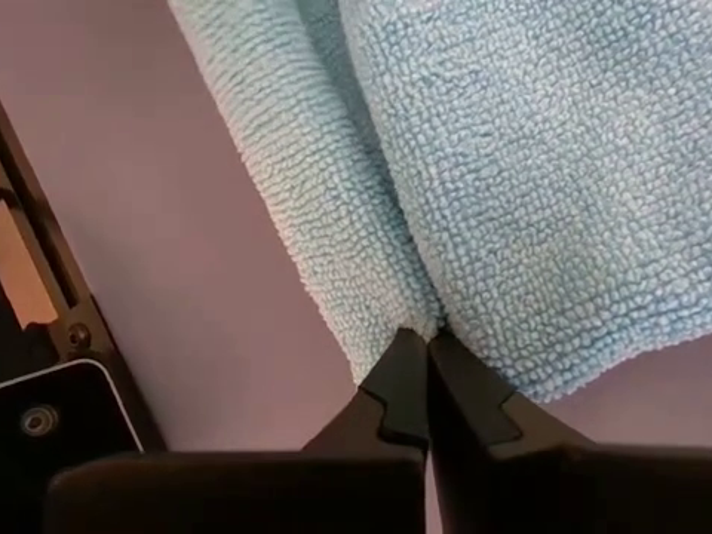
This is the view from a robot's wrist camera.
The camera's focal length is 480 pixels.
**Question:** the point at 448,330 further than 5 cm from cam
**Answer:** yes

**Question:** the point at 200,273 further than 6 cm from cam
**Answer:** yes

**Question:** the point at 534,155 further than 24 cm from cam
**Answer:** no

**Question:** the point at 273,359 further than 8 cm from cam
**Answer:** yes

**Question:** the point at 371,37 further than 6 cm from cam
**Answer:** yes

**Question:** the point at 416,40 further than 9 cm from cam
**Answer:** yes

